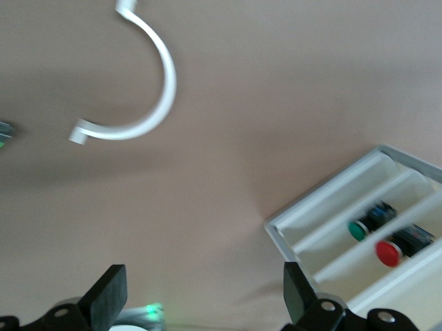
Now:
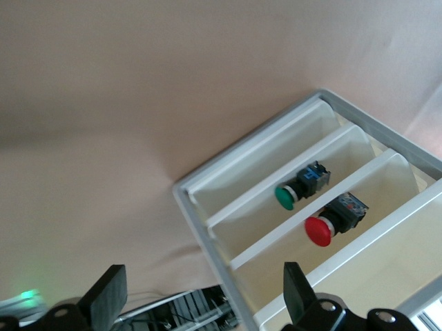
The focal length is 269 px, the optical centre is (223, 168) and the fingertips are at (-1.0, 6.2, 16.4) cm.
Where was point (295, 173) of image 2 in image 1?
[365, 211]
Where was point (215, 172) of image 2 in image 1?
[297, 212]
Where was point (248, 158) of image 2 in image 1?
[324, 200]
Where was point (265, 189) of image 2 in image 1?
[340, 224]
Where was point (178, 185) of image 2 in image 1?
[268, 221]
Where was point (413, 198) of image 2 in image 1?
out of view
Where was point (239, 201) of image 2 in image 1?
[318, 232]
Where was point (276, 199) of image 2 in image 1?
[349, 232]
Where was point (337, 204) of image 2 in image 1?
[403, 232]
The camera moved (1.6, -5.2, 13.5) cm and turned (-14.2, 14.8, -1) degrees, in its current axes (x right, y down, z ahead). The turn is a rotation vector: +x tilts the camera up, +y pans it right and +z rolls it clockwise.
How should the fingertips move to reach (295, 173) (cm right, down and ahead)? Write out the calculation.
Same point in image 1: (365, 211)
Lens distortion: small
Without the rotation = (365, 211) rotated by (14.2, -14.8, 1) degrees = (284, 144)
Disparity in y = 144 - 173 = -29 px
Pixels from centre = 144 - 168 = -24 px
Depth = (focal length * move down - pixels from centre * move ahead) / disparity = (269 * (-5.2) - (-24) * 13.5) / (-29) = (-1398.8 - (-324)) / (-29) = -1074.8 / (-29) = 37.1 cm
Right of the camera = (x - centre x) * depth / focal length = (295 - 223) * 37.1 / 269 = 9.9 cm
Down from the camera = (y - centre y) * depth / focal length = (173 - 168) * 37.1 / 269 = 0.7 cm
From the fingertips = (right, down, depth) - fingertips = (9.9, 0.7, 37.1) - (-1.0, 6.2, 16.4) = (10.9, -5.5, 20.7) cm
Would the fingertips close on that exact spot? no
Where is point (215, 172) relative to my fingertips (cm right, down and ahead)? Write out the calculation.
Same point in image 1: (297, 212)
Lens distortion: small
Without the rotation = (297, 212) rotated by (14.2, -14.8, 1) degrees = (225, 145)
Disparity in y = 145 - 172 = -27 px
Pixels from centre = 145 - 168 = -23 px
Depth = (focal length * move down - pixels from centre * move ahead) / disparity = (269 * (-5.2) - (-23) * 13.5) / (-27) = (-1398.8 - (-310.5)) / (-27) = -1088.3 / (-27) = 40.3 cm
Right of the camera = (x - centre x) * depth / focal length = (215 - 223) * 40.3 / 269 = -1.2 cm
Down from the camera = (y - centre y) * depth / focal length = (172 - 168) * 40.3 / 269 = 0.6 cm
From the fingertips = (right, down, depth) - fingertips = (-1.2, 0.6, 40.3) - (-1.0, 6.2, 16.4) = (-0.2, -5.6, 23.9) cm
Would the fingertips close on that exact spot? no
